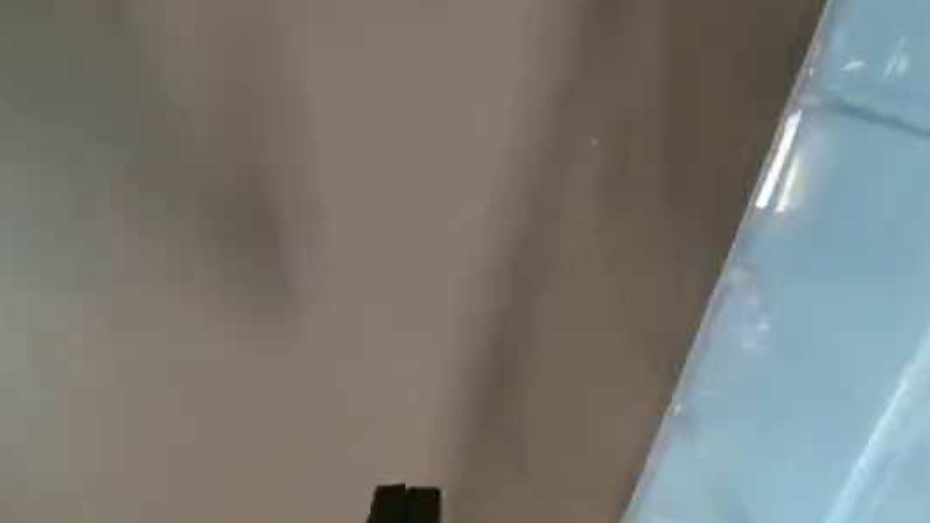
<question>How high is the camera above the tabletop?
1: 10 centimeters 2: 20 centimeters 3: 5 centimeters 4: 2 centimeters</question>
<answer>2</answer>
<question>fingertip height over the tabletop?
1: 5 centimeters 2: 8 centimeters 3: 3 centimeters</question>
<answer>2</answer>
